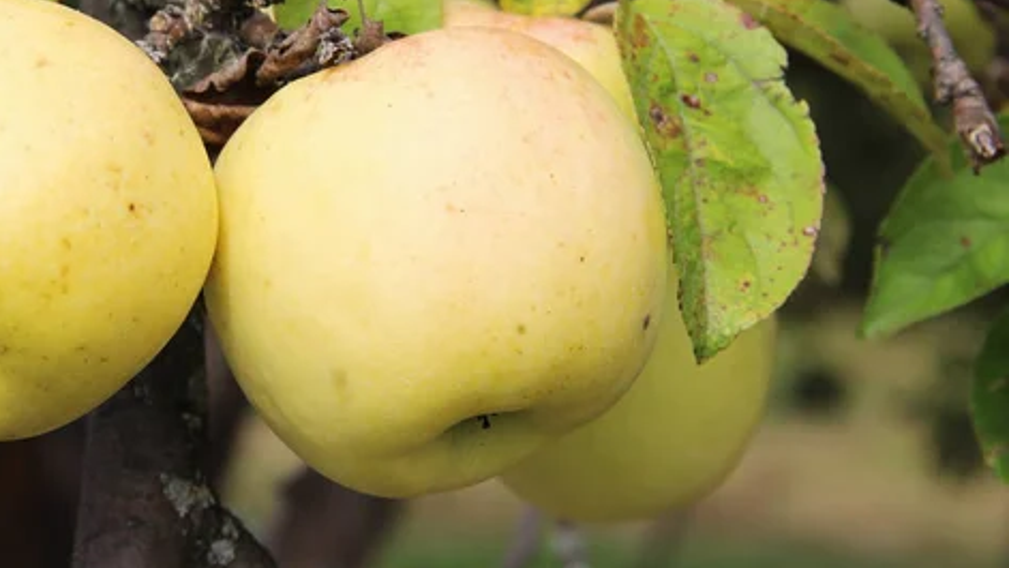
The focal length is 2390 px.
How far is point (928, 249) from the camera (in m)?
0.457
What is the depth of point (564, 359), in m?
0.370
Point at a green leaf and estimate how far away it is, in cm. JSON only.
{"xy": [723, 155], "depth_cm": 40.8}
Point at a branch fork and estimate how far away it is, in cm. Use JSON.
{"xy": [947, 61], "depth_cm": 42.0}
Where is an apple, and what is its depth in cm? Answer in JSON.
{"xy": [438, 260], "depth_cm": 36.3}
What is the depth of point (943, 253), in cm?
45.5
